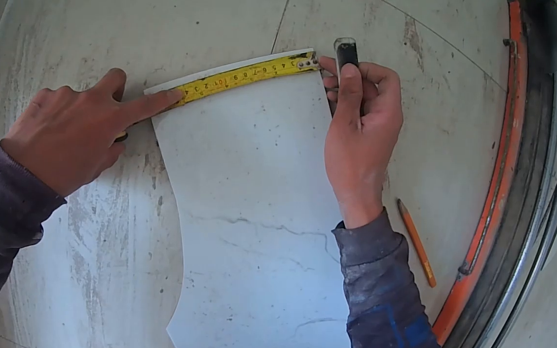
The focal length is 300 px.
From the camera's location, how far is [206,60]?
0.948 feet

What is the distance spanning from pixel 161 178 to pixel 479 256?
0.47 m

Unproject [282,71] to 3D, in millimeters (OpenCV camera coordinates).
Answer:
(6, -104, 292)

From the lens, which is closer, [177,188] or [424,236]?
[177,188]

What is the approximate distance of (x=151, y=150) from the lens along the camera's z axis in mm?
289

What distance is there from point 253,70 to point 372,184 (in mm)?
157

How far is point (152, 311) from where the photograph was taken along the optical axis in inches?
12.23

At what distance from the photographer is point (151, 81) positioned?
27.8cm

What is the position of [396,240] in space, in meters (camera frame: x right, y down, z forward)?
(0.111, 0.058, 0.259)

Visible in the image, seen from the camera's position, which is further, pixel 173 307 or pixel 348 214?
pixel 173 307

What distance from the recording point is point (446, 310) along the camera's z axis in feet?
1.34

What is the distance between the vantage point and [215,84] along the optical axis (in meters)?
0.28

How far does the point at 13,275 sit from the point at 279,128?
0.38 metres

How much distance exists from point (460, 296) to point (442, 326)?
0.06m

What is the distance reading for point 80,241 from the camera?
0.28 m

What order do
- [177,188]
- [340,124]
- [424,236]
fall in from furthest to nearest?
[424,236]
[177,188]
[340,124]

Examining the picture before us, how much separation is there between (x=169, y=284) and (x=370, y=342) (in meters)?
0.23

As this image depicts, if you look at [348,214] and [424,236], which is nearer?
[348,214]

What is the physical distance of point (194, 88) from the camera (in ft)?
0.91

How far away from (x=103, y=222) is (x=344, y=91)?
28.1 cm

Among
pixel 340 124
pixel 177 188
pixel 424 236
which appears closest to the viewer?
pixel 340 124

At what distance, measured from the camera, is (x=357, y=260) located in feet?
0.87

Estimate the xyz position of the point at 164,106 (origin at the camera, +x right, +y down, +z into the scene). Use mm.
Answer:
(-101, -64, 254)
